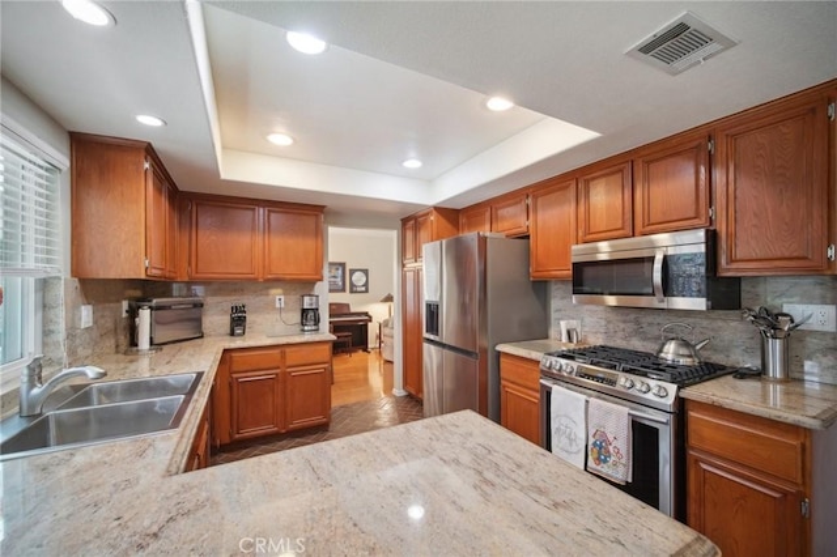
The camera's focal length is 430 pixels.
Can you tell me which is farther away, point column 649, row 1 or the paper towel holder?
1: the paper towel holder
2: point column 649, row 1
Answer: 1
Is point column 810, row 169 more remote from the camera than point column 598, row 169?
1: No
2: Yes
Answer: 1
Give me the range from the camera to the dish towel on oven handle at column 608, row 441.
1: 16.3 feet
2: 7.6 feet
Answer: 2
